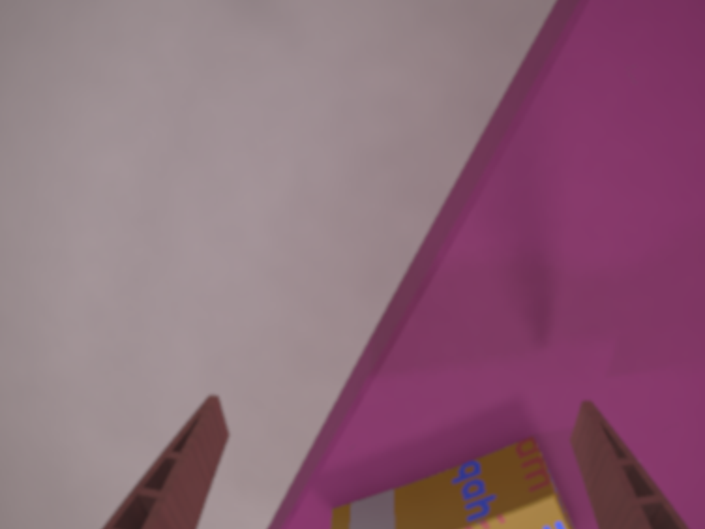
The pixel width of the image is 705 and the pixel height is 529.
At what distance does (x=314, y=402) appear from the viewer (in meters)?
1.208

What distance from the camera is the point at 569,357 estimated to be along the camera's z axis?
0.488 feet

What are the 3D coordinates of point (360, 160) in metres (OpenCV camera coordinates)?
(0.015, -0.218, 0.959)

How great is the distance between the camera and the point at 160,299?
111.8 cm

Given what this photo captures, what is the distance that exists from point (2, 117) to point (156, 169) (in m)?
0.512

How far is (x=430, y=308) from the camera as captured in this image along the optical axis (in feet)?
0.475

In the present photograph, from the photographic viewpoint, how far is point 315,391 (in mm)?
1193

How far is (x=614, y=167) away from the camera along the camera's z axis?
0.123 metres

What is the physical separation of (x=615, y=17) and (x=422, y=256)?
0.099m

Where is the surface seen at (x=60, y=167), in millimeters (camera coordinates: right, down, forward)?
(-734, -247, 999)

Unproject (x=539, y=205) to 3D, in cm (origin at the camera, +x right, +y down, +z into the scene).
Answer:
(5.5, -1.8, 12.9)

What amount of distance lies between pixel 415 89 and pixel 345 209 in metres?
0.294

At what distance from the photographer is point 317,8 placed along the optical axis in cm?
84.3

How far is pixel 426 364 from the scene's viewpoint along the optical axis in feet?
0.501

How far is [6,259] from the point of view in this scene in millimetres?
1108
